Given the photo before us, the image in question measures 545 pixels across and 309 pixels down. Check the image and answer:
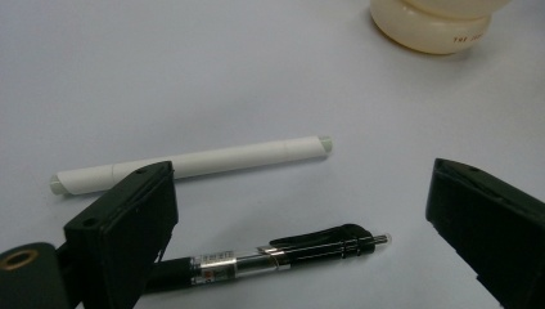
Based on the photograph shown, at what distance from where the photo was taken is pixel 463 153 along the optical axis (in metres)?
0.185

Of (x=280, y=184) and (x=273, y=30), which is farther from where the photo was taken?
(x=273, y=30)

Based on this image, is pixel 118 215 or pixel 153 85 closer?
pixel 118 215

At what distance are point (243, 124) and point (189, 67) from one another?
0.066 m

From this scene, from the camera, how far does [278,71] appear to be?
0.694 ft

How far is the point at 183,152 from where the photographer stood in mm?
165

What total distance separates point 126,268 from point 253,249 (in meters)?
0.074

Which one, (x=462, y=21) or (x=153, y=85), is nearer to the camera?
(x=153, y=85)

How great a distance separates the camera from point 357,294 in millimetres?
131

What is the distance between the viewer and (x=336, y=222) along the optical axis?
0.150m

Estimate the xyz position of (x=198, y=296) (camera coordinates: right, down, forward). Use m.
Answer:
(-0.033, 0.063, 0.124)

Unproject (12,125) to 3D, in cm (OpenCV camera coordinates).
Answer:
(-15.3, -1.7, 16.3)

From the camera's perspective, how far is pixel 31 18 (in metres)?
0.216

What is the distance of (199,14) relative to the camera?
242 mm

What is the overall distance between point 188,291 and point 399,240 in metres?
0.109

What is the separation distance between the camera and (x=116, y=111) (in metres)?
0.176

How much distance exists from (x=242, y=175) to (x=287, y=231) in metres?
0.040
